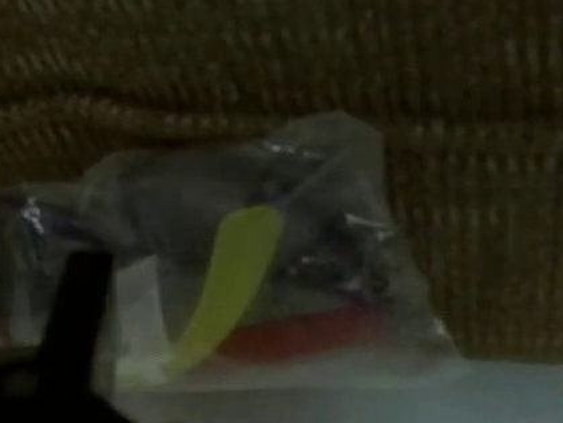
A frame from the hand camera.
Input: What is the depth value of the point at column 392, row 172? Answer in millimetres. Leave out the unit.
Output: 194
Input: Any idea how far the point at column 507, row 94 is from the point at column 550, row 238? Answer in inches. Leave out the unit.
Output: 1.4
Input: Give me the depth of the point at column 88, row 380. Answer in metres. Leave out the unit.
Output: 0.121
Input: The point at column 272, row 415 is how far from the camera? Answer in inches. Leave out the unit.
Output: 14.8
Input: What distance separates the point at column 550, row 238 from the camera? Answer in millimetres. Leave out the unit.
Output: 201
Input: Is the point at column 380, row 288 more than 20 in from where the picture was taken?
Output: No.
